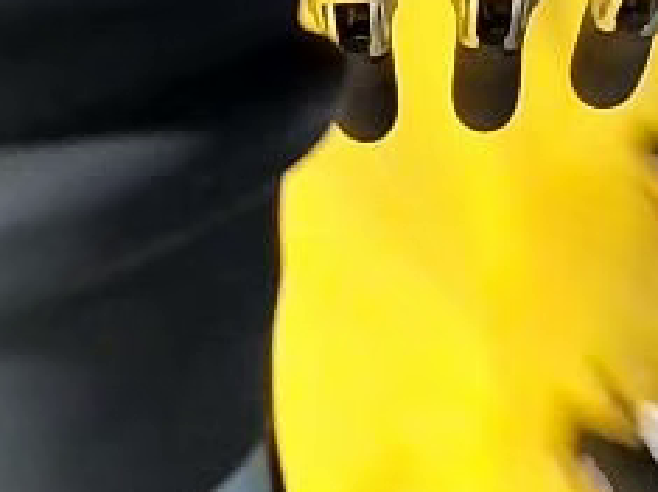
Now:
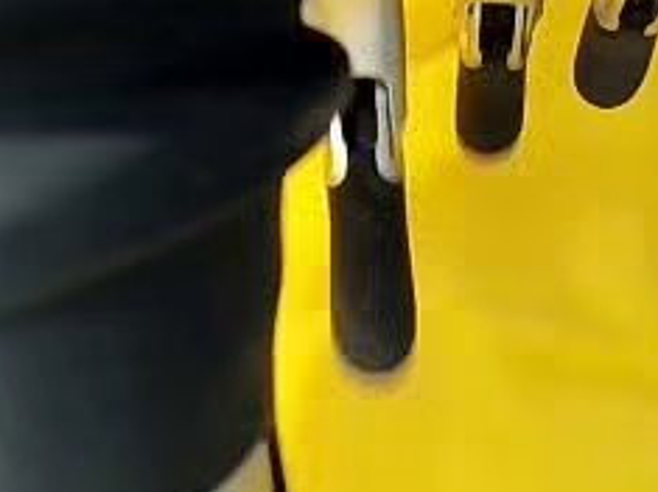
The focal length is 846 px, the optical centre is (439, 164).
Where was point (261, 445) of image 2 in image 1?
on the gripper
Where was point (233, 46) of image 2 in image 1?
on the gripper
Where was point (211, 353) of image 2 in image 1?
on the gripper
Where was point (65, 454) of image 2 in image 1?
on the gripper
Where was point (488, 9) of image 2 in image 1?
on the gripper
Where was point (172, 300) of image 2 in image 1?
on the gripper
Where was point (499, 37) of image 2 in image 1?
on the gripper
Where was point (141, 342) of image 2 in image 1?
on the gripper
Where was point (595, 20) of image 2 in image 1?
on the gripper
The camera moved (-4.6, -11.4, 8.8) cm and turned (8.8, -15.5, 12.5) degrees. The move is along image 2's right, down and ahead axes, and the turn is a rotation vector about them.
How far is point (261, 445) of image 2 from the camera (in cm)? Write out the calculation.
Match in image 1: it moves with the camera, so can't triangulate
Depth by eye ≈ 6.8 cm
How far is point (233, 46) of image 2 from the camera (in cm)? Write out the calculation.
Match in image 1: it moves with the camera, so can't triangulate
Depth by eye ≈ 5.4 cm
